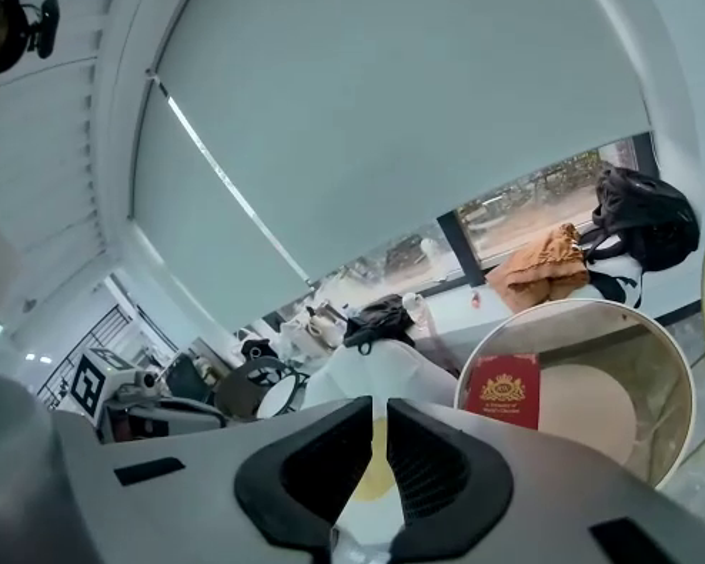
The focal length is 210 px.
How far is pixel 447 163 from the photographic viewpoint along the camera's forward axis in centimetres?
66.5

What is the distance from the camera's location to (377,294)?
1474 mm

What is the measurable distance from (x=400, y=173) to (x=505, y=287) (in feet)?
1.998

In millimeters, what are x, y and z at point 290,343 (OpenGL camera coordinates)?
(-397, -384, -1331)

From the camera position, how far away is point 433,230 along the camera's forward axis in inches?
50.54

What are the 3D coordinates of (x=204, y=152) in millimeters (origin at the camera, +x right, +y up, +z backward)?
(-854, 736, -1035)

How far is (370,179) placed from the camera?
812 mm

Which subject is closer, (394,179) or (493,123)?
(493,123)

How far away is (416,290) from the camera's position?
1.179 metres

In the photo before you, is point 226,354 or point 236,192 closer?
point 236,192

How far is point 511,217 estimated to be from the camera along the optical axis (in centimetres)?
96.9

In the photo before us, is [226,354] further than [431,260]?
Yes

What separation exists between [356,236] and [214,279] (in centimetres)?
141.8

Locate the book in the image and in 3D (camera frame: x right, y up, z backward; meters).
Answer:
(504,391), at (0.350, -0.258, -0.395)

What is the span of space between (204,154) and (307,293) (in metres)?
1.030

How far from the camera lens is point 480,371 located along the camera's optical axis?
48.3 centimetres

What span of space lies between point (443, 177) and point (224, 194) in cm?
116.8

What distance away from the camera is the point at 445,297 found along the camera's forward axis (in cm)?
102.6
